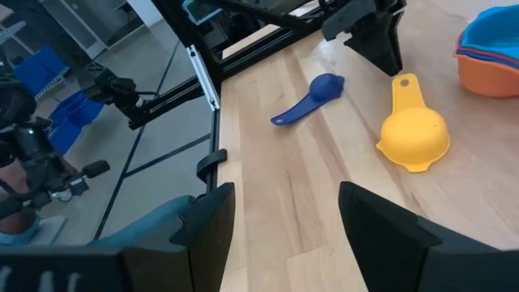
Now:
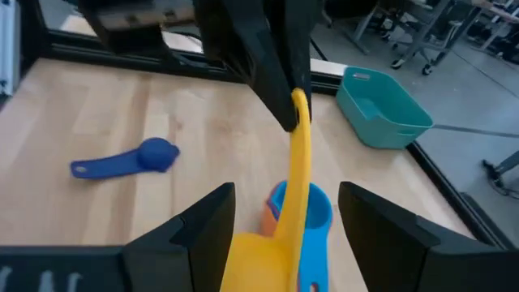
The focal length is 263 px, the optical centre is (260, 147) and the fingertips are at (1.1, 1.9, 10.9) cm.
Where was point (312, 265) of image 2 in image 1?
out of view
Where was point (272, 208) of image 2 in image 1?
[466, 52]
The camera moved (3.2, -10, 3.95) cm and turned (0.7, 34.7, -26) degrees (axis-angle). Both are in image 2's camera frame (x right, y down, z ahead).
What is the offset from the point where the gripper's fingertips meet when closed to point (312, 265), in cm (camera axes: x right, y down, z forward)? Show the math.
Same point in image 1: out of view, so can't triangulate
Depth ≈ 26.5 cm
Right of the camera = (x - centre x) × depth / focal length = (312 - 260) × 26.5 / 263 = 5.2 cm
Down from the camera = (y - centre y) × depth / focal length = (265 - 147) × 26.5 / 263 = 11.9 cm
Offset = (right, down, depth) - fingertips = (5.2, 11.9, 26.5) - (1.1, 1.9, 10.9) = (4.1, 10.0, 15.6) cm
Is that point where the fingertips would close? no
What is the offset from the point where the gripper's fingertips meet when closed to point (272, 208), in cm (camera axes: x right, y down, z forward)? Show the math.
Same point in image 1: (466, 52)
Lens distortion: small
Without the rotation = (466, 52) rotated by (-0.7, -34.7, 26) degrees = (293, 123)
Parallax in y = 123 - 208 = -85 px
Pixels from centre = 123 - 147 = -24 px
Depth = (focal length × move down - pixels from centre × move ahead) / parallax = (263 × (-10) - (-24) × 3.95) / (-85) = (-2630 - (-94.8)) / (-85) = -2535.2 / (-85) = 29.8 cm
Right of the camera = (x - centre x) × depth / focal length = (272 - 260) × 29.8 / 263 = 1.4 cm
Down from the camera = (y - centre y) × depth / focal length = (208 - 147) × 29.8 / 263 = 6.9 cm
Offset = (right, down, depth) - fingertips = (1.4, 6.9, 29.8) - (1.1, 1.9, 10.9) = (0.3, 5.0, 18.9) cm
Is that point where the fingertips would close? no
